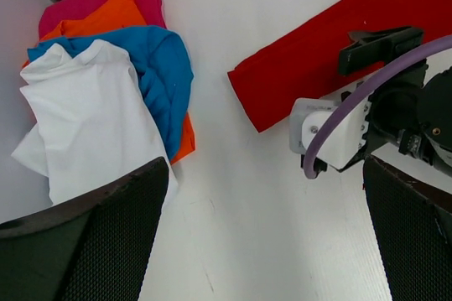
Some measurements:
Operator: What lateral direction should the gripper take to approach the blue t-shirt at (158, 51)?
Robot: left
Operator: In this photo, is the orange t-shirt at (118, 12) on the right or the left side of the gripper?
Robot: left
